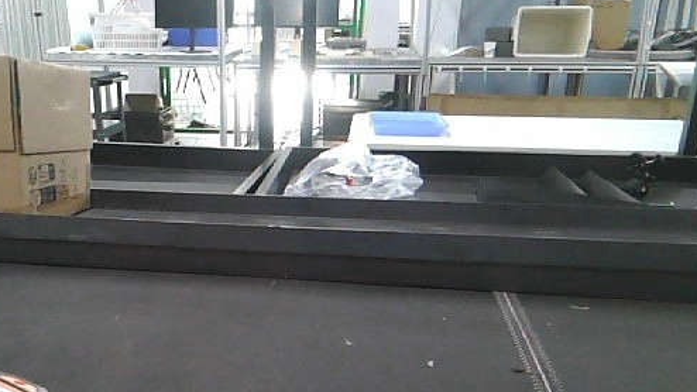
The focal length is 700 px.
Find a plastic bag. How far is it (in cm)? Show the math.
Location: (346, 172)
Edge pixels: (302, 169), (417, 173)
Apparent size = √((417 − 302)² + (173 − 169)²) = 115 px
Actual size ≈ 27.4 cm
Depth = focal length × actual size ÷ apparent size = 700 × 27.4 ÷ 115 = 166.8 cm
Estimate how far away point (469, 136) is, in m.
2.15
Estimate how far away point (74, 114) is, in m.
1.18
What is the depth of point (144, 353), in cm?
77.9
